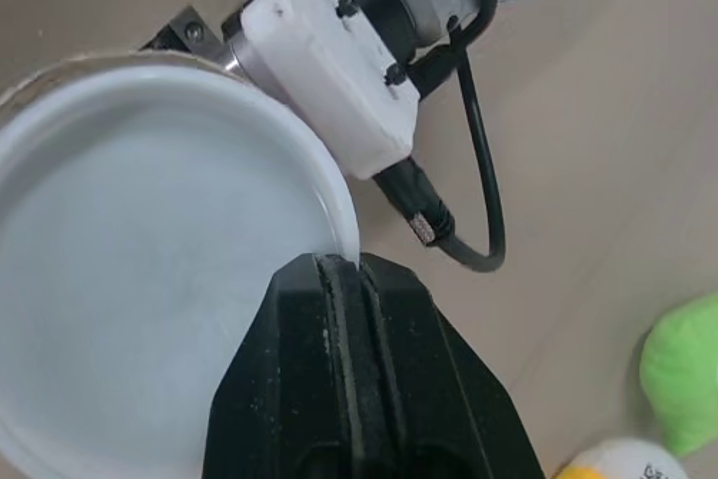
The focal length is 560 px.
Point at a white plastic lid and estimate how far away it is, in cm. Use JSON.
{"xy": [125, 222], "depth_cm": 9.7}
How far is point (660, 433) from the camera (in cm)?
35.5
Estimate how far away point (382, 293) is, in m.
0.075
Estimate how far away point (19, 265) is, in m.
0.091
